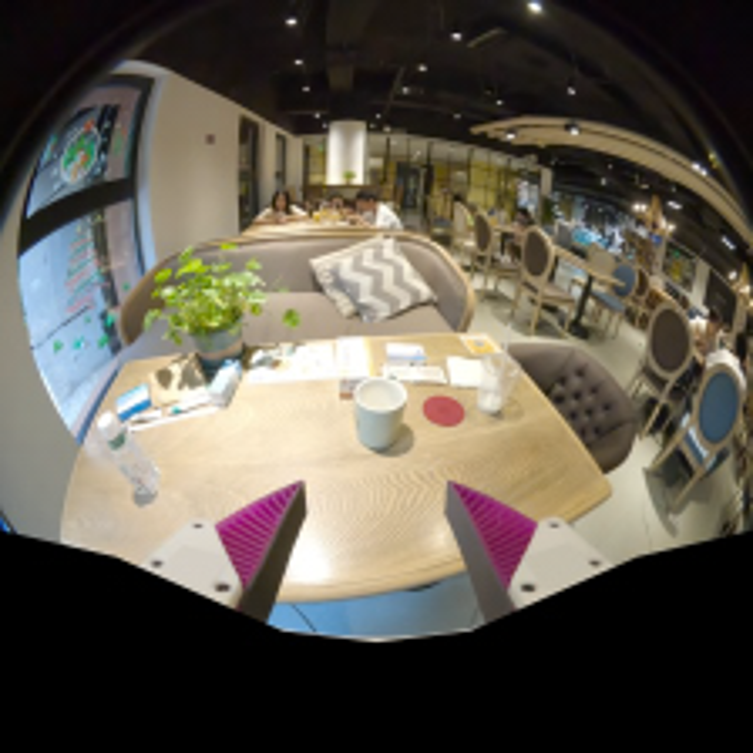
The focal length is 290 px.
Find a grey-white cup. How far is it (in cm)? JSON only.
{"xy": [381, 411], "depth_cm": 44.4}
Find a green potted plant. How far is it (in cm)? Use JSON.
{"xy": [210, 304], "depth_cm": 53.8}
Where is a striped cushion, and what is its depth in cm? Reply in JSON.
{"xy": [374, 277], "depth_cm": 135.8}
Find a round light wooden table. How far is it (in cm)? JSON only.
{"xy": [337, 472], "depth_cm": 46.1}
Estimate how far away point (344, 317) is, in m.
1.364
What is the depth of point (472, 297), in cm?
125.2
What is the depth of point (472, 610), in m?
0.794
